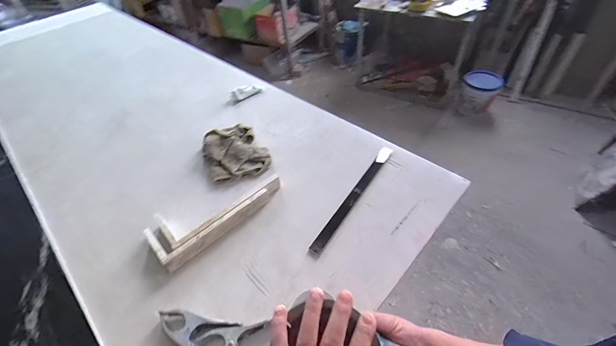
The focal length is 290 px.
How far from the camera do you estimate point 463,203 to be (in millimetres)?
1797

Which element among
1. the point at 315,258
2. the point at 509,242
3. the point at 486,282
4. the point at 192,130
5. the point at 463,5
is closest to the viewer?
the point at 315,258

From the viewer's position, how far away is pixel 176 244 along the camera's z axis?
2.206ft

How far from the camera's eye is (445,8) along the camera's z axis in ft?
7.30

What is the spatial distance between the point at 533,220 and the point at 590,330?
0.61m

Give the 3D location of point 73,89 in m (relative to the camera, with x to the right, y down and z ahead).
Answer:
(-1.026, -0.364, 1.281)

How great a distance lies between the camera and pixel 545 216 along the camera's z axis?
1.73 meters

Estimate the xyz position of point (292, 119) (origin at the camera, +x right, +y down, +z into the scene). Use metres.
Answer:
(-0.054, -0.191, 1.055)

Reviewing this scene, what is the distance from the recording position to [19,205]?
823 millimetres

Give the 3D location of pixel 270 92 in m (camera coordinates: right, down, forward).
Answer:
(-0.153, -0.325, 1.185)

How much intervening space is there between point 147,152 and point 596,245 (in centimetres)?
218.2

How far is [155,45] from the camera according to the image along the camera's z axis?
5.031 feet

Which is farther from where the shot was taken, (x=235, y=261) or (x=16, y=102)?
(x=16, y=102)

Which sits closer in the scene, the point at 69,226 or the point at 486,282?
the point at 69,226

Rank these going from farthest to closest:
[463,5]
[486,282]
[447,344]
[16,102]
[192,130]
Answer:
1. [463,5]
2. [486,282]
3. [16,102]
4. [192,130]
5. [447,344]

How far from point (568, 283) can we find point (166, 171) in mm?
1900

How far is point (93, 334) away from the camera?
580 mm

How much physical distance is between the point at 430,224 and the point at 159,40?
161.2cm

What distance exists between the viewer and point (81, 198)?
0.80 m

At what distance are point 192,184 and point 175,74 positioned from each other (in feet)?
2.30

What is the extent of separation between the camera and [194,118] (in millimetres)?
1096

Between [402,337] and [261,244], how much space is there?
0.40 m
